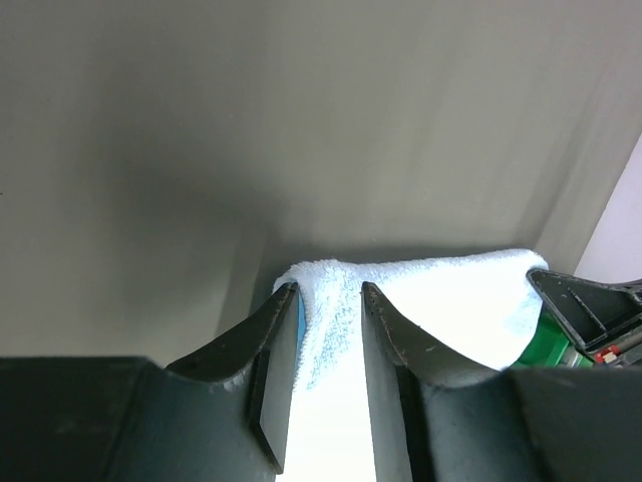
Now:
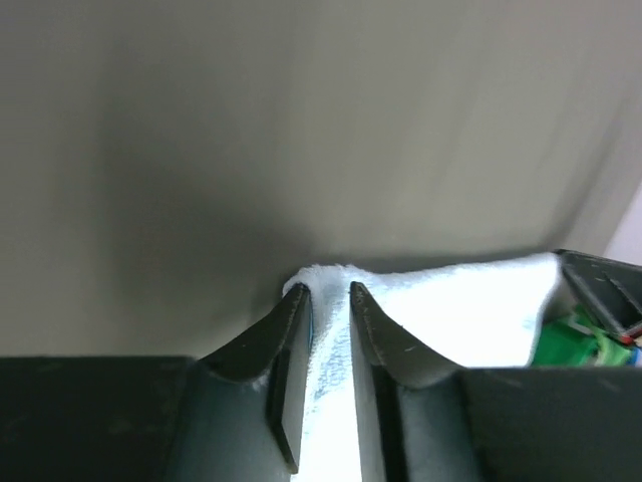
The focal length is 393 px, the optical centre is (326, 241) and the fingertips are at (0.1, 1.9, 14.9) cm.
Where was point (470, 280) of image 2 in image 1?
[452, 274]
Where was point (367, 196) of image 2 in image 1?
[348, 188]
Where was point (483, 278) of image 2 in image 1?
[464, 272]
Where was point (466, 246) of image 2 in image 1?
[442, 238]
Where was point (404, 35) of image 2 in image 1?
[376, 32]
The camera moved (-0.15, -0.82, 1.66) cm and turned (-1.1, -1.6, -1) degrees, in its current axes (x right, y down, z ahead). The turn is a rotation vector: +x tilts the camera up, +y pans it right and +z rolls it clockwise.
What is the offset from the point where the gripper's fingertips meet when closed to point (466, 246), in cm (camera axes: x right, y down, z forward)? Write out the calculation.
In image 1: (442, 238)
Lens distortion: small
Without the rotation = (442, 238) rotated by (1.1, 1.6, 1) degrees = (454, 233)
Disparity in y = 233 − 246 = -13 px
Pixels from centre = 233 − 241 = -8 px
Depth = (focal length × move down − pixels from centre × move ahead) / disparity = (393 × (-0.82) − (-8) × 1.66) / (-13) = (-322.26 − (-13.28)) / (-13) = -308.98 / (-13) = 23.8 cm
Right of the camera = (x − centre x) × depth / focal length = (466 − 326) × 23.8 / 393 = 8.5 cm
Down from the camera = (y − centre y) × depth / focal length = (246 − 241) × 23.8 / 393 = 0.3 cm
Offset = (right, down, depth) − fingertips = (8.5, 0.3, 23.8) − (0.1, 1.9, 14.9) = (8.4, -1.6, 8.9) cm
Between the fingers? no
